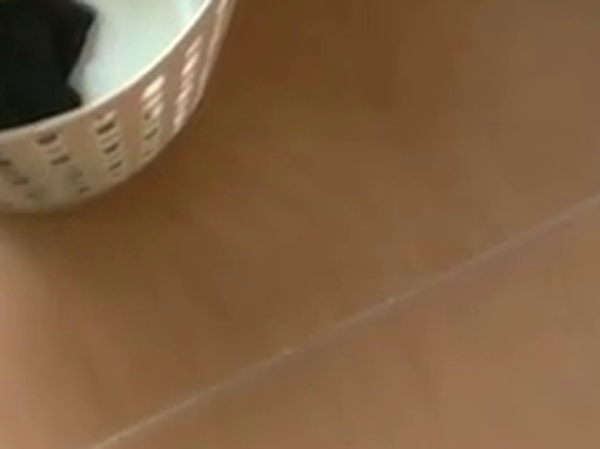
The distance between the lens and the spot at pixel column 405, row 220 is 79 centimeters.
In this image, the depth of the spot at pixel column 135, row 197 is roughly 76 centimeters.
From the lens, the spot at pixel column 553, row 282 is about 80 centimeters away.
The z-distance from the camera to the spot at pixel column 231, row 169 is 77 centimeters.
